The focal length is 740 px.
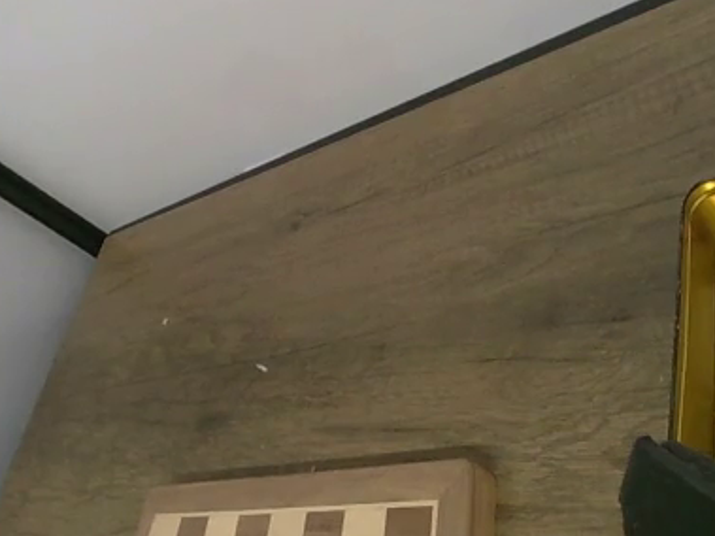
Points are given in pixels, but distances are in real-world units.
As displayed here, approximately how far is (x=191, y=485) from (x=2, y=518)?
0.335 m

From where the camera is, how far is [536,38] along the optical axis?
24.57 inches

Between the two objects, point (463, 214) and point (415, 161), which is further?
point (415, 161)

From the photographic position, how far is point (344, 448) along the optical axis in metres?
0.509

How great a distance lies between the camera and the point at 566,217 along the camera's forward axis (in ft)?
1.617

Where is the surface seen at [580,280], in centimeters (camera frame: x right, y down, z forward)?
(13.2, 0.7, 46.1)

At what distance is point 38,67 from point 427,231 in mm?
462

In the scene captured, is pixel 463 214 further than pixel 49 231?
No

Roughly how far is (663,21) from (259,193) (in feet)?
1.318

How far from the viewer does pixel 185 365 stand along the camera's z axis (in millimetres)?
682

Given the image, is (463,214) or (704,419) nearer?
(704,419)

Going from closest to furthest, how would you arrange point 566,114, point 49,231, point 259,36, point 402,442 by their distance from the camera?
point 402,442 → point 566,114 → point 259,36 → point 49,231

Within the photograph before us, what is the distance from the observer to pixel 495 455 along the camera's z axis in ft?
1.433

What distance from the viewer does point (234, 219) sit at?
30.03 inches

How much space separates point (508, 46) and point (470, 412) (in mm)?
332

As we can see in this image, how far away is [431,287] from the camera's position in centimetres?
53.6

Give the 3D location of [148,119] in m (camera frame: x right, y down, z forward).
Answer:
(-0.232, -0.164, 0.788)

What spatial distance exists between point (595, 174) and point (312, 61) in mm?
300

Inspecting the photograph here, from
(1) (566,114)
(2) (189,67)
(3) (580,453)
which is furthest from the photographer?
(2) (189,67)

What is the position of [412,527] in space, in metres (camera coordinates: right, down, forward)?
(0.029, 0.141, 0.416)

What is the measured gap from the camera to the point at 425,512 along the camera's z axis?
1.364 ft

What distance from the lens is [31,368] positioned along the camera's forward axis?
2.987ft

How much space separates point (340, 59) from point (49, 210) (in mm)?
502
